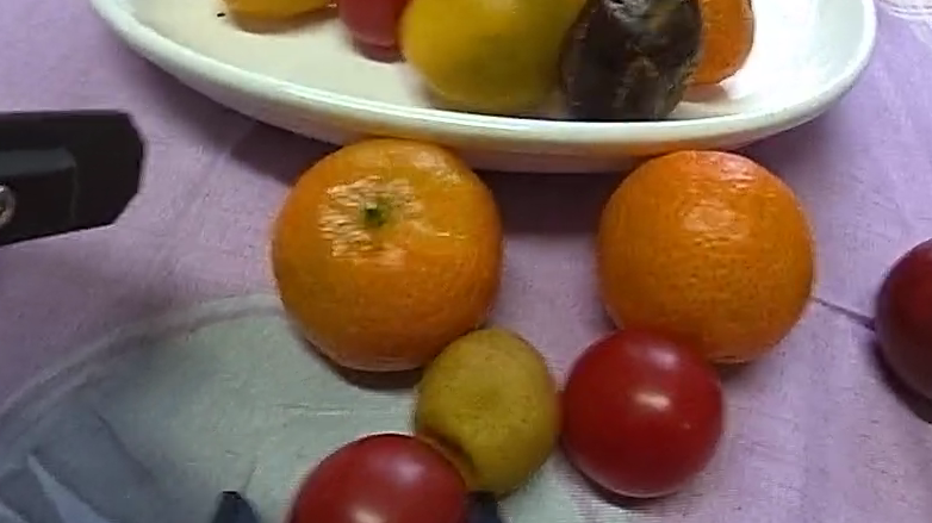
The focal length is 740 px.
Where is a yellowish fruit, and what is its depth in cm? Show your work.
Pixel: (485, 400)
Edges: (440, 354), (543, 462)
Apparent size = √((543 − 440)² + (462 − 354)²) = 149 px
Real size ≈ 2.5 cm
Distance from the camera = focal length × real size ÷ apparent size = 740 × 2.5 ÷ 149 = 12.4 cm
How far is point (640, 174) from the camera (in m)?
0.130
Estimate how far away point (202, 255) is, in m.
0.163
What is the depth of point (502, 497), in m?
0.120
